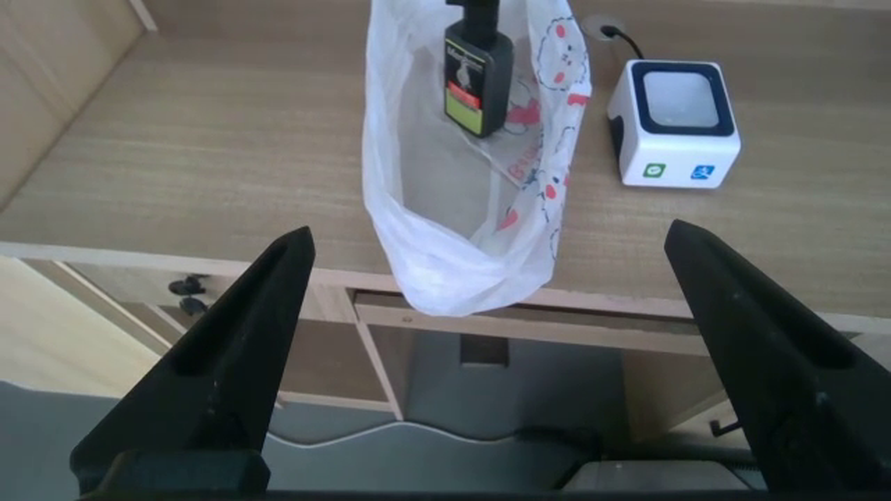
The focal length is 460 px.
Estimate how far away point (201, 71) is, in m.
0.541
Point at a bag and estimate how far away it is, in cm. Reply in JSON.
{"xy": [465, 194], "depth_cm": 43.7}
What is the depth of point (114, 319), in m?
0.595
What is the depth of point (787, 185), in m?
0.452
